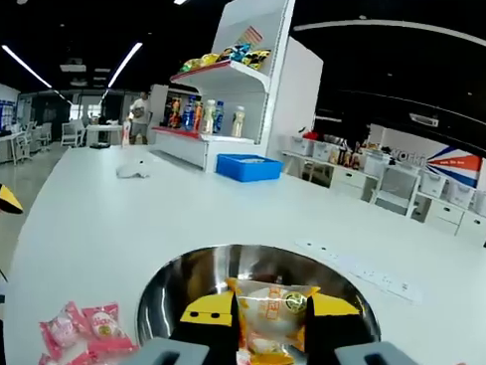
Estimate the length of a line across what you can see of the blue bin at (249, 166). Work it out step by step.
Physical size ≈ 31.6 cm
Edges: (216, 167), (281, 169)
Size in pixels = √((281 − 216)² + (169 − 167)²) = 65 px
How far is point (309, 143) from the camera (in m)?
2.657
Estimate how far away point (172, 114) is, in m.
1.245
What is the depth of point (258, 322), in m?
0.093
